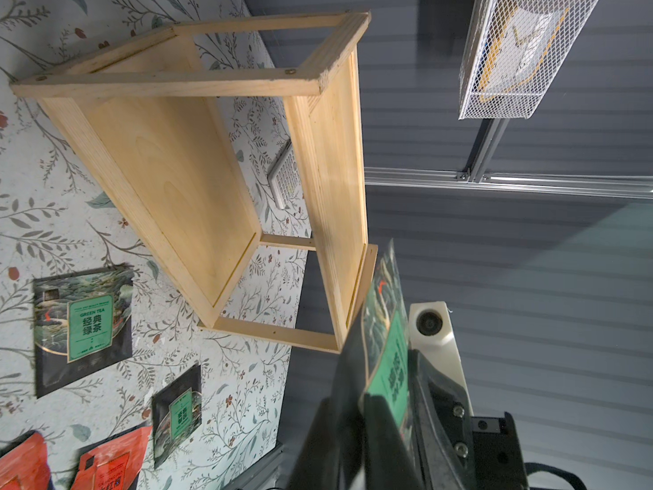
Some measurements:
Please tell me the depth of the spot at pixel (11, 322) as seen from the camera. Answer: 9.6 in
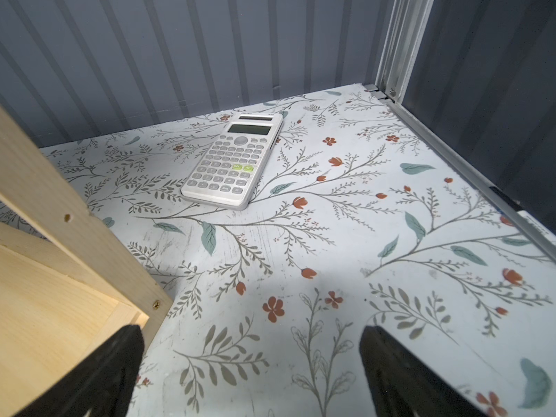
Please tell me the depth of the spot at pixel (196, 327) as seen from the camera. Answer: 6.9 in
